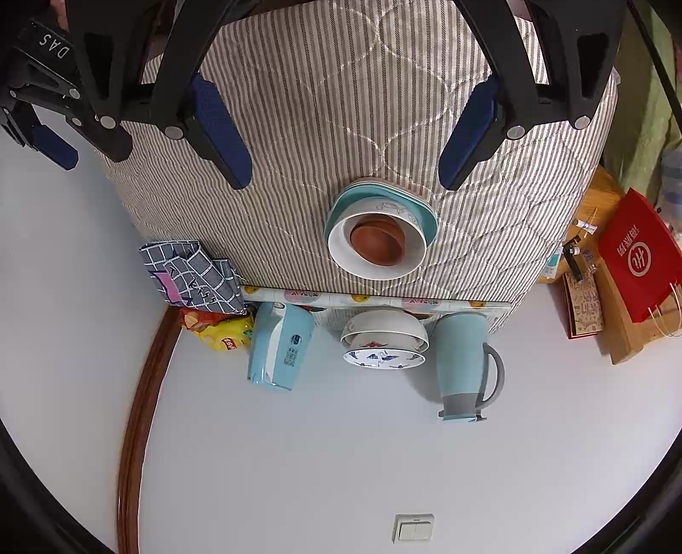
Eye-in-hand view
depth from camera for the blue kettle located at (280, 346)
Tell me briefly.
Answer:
Maybe 20.8 inches.
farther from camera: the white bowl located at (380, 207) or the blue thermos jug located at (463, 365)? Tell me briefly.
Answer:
That's the blue thermos jug.
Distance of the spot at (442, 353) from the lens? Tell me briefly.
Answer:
It's roughly 20.5 inches from the lens.
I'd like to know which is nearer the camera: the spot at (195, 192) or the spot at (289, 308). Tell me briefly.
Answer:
The spot at (195, 192), I think.
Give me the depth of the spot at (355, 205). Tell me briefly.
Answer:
Maybe 11.8 inches.
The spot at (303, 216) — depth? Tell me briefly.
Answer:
That's 15.6 inches.
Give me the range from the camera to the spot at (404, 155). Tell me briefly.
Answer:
Around 11.6 inches.
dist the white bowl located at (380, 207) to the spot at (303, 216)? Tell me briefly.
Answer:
About 6.0 inches.
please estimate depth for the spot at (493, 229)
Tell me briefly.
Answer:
Roughly 14.1 inches.
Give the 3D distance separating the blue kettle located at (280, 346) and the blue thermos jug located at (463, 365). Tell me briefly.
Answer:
My estimate is 15.3 inches.
